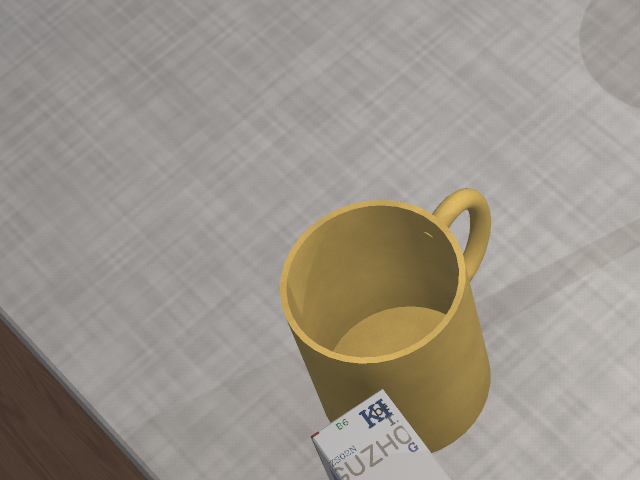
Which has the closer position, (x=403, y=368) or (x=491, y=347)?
(x=403, y=368)

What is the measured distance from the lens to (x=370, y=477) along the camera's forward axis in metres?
0.825

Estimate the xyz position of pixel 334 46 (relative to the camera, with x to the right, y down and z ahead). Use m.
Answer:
(0.008, -0.105, 1.064)

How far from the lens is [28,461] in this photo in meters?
2.028

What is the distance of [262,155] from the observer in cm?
103.6

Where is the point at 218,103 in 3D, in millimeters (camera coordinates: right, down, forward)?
(-55, -74, 1059)

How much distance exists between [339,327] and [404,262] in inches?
2.05

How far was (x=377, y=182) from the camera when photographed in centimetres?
101.3

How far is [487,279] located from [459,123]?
96 mm

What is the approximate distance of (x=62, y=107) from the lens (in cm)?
107.7

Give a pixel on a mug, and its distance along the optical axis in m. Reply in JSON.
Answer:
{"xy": [388, 306], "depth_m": 0.966}

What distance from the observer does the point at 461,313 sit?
86.1 cm

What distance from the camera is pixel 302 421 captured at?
95.0cm

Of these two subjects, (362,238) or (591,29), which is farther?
(591,29)

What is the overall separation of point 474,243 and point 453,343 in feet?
0.287

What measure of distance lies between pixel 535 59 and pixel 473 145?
0.202 ft

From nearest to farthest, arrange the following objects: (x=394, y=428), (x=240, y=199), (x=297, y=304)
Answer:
(x=394, y=428), (x=297, y=304), (x=240, y=199)

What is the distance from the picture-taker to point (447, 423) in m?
0.911
